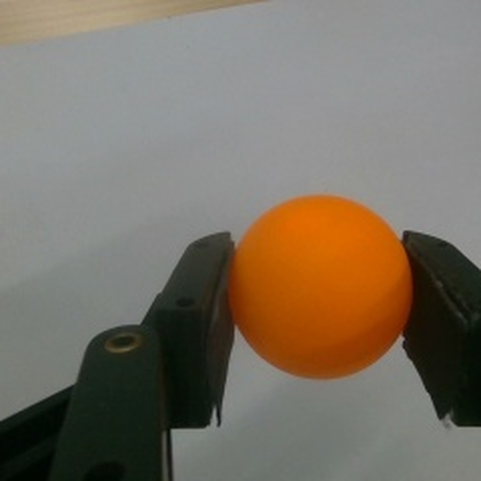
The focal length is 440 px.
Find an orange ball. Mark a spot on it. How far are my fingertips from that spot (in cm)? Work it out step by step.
Where the fingertips would meet: at (314, 265), depth ≈ 11.2 cm
Orange ball: at (319, 289), depth ≈ 6.9 cm
Ahead = object depth - fingertip depth = 6.9 - 11.2 = -4.3 cm
Right of the fingertips ≈ -0.3 cm
Down from the fingertips ≈ 0.1 cm
Distance = sqrt(ahead^2 + right^2 + down^2) = sqrt((-4.3)^2 + (-0.3)^2 + 0.1^2) = 4.3 cm
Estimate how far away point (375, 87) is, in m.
0.318
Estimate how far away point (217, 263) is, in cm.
8.7
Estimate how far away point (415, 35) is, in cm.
37.0
